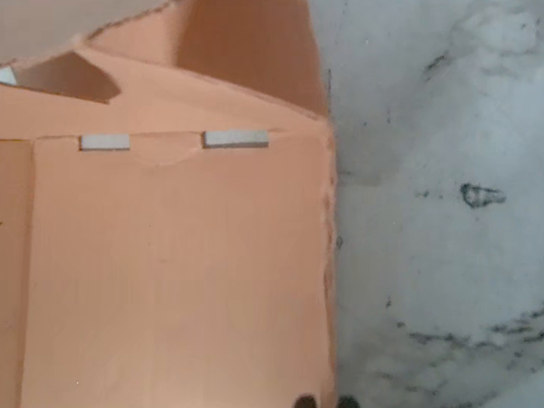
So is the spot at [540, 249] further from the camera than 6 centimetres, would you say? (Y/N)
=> Y
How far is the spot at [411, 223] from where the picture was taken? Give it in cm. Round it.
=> 12 centimetres
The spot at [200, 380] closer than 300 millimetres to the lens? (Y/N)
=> Y
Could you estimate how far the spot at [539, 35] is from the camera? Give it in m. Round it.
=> 0.10 metres
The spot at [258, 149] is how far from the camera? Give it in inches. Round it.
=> 5 inches
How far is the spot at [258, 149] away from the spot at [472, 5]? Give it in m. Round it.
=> 0.06 metres
